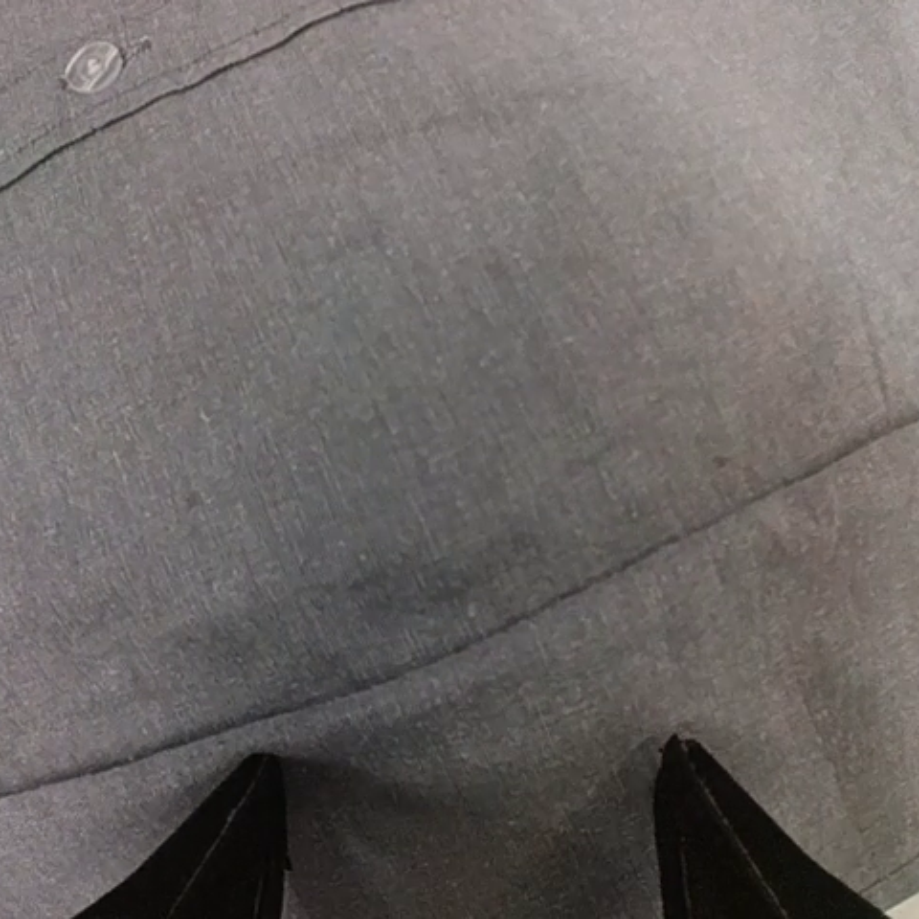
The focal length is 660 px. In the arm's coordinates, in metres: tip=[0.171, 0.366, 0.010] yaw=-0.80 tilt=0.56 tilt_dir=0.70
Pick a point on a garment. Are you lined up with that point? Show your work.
Garment: pixel (441, 403)
Where the gripper would land: (464, 789)
Error right in the image: about -0.003 m
Error up in the image: about 0.060 m
Image right, in the arm's axes = (cos(yaw), sin(yaw)) = (cos(-0.80), sin(-0.80)) = (0.697, -0.717)
Image up, in the arm's axes = (-sin(yaw), cos(yaw)) = (0.717, 0.697)
Move = error right * image right + error up * image up = -0.003 * (0.697, -0.717) + 0.060 * (0.717, 0.697) = (0.041, 0.044) m
Goal = tip + move = (0.171, 0.366) + (0.041, 0.044) = (0.212, 0.410) m
Length of the move = sqrt(0.041^2 + 0.044^2) = 0.060 m
Lined up (within 0.02 m)? 0.060 >= 0.02, so no
